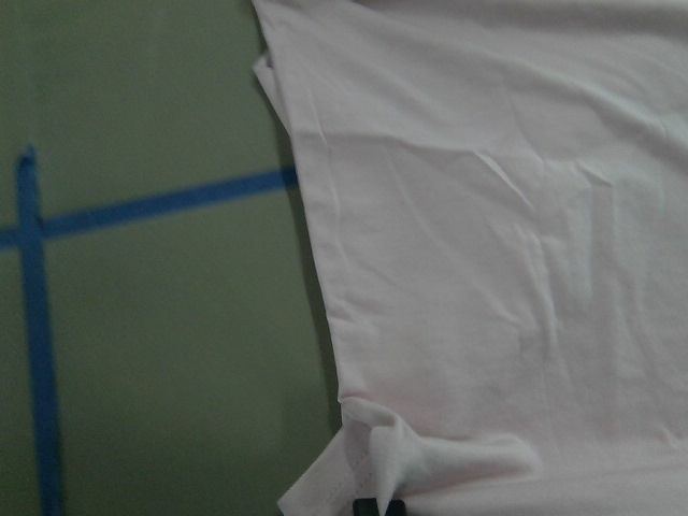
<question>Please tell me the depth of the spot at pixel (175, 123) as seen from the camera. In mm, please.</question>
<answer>244 mm, roughly.</answer>
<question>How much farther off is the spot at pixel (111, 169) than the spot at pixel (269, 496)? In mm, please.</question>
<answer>I'd say 32 mm.</answer>
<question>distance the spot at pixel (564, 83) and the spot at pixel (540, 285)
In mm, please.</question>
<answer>My estimate is 108 mm.</answer>
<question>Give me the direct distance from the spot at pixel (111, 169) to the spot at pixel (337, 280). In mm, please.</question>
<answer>119 mm or so.</answer>
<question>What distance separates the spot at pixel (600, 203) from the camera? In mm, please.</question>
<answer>Looks like 239 mm.</answer>
